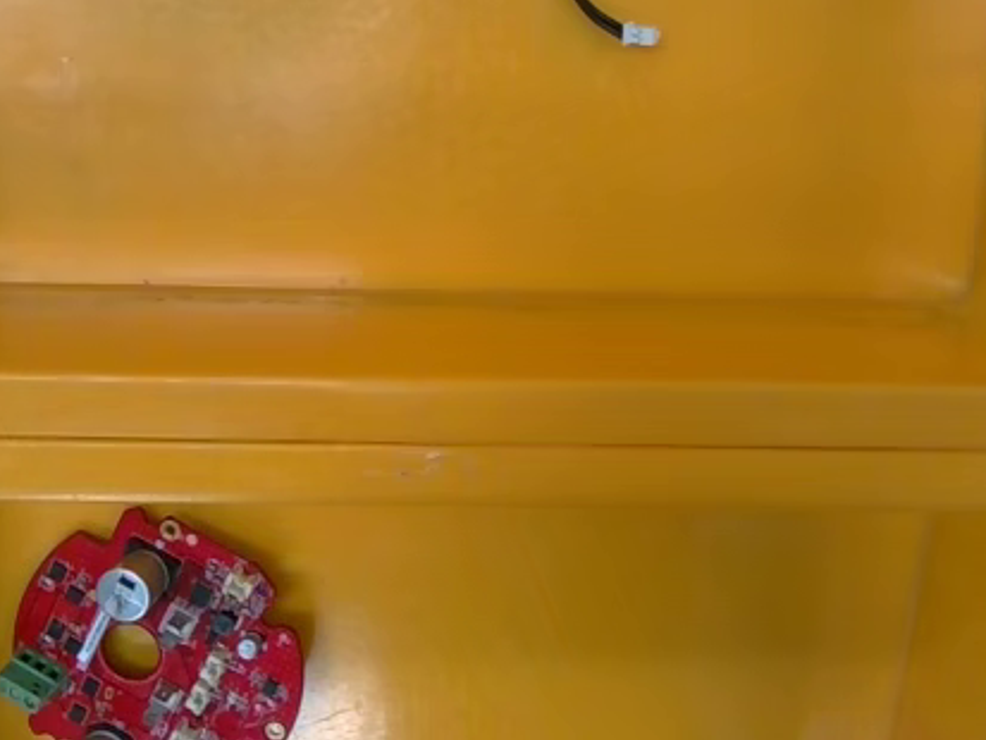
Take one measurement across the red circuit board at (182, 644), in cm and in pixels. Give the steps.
Actual span ≈ 9.0 cm
Endpoints: (16, 617), (302, 664)
Apparent span = √((302 - 16)² + (664 - 617)²) = 290 px
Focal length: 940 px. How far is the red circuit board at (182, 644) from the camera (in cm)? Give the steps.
Depth = focal length × actual span / apparent span = 940 × 9.0 / 290 = 29.2 cm
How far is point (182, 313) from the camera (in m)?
0.24
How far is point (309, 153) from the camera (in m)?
0.25
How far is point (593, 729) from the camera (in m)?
0.30
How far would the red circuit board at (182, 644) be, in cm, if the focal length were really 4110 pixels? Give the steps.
Depth = focal length × actual span / apparent span = 4110 × 9.0 / 290 = 127.6 cm
